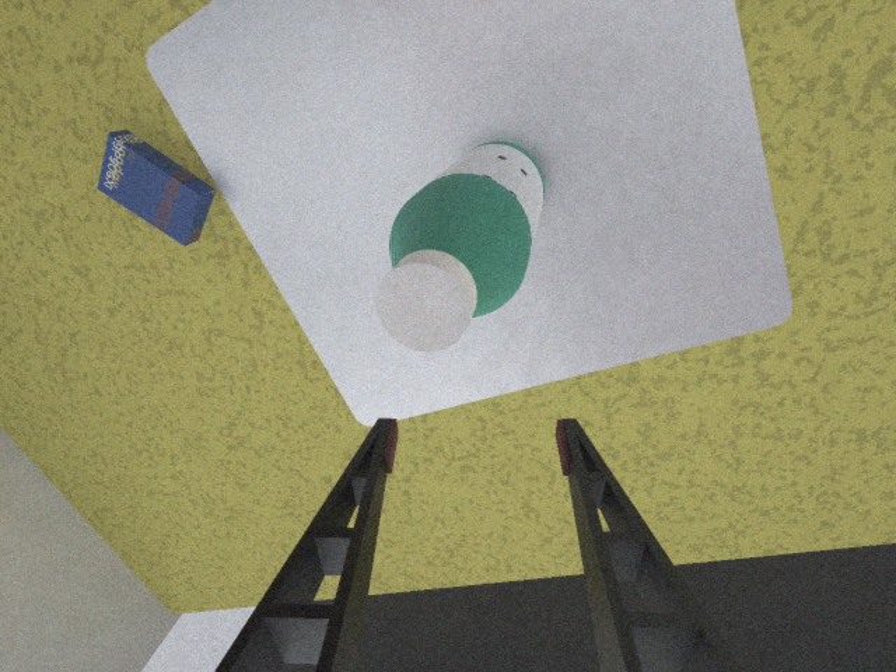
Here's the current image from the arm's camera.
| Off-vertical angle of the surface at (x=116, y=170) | 90 degrees |
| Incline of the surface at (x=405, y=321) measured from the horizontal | 0 degrees |
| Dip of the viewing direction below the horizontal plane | 59 degrees |
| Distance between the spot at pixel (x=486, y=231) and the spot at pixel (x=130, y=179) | 11.4 inches |
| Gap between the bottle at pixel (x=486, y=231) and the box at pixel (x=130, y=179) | 6.6 inches |
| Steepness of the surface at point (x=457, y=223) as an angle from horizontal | 66 degrees |
